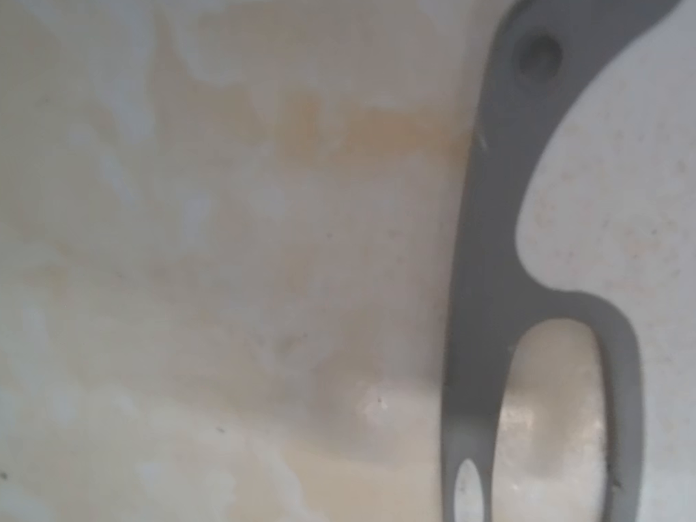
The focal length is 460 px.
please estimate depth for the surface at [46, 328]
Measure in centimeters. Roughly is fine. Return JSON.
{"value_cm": 12}
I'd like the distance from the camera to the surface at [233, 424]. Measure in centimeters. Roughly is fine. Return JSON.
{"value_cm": 11}
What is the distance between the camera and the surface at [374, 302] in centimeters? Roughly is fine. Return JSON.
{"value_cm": 9}
